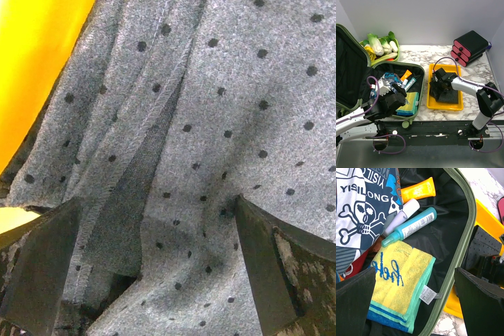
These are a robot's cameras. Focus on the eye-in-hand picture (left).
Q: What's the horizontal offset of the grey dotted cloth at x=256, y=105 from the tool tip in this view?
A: Approximately 5 centimeters right.
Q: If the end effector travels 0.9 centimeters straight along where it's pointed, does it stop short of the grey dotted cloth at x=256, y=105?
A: yes
